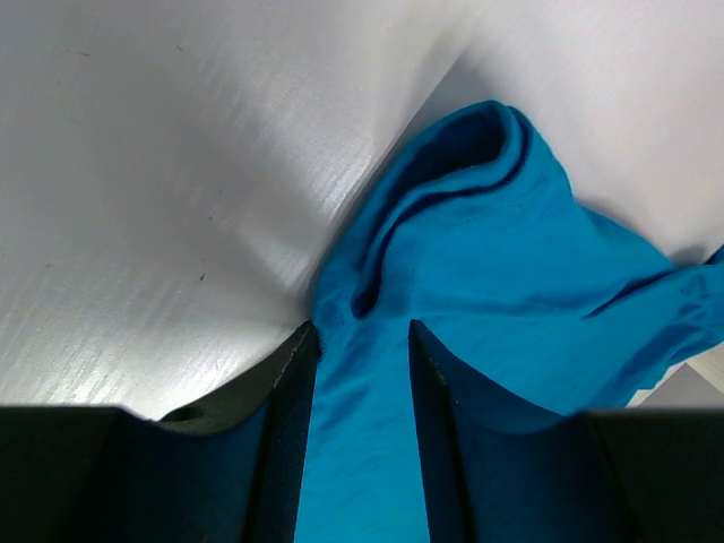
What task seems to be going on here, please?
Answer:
Handling or folding fabric
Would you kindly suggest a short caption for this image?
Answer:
Gripper over rumpled blue fabric
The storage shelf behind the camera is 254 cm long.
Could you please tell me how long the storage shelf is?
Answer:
The storage shelf is 254 cm long.
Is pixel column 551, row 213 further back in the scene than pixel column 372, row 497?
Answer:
No.
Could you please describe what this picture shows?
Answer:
A piece of blue fabric lies with folds and creases on a pale surface, with two dark gripper fingers in the foreground.
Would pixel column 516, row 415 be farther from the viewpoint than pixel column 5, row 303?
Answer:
No.
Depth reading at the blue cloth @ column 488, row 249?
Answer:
About 174 mm.
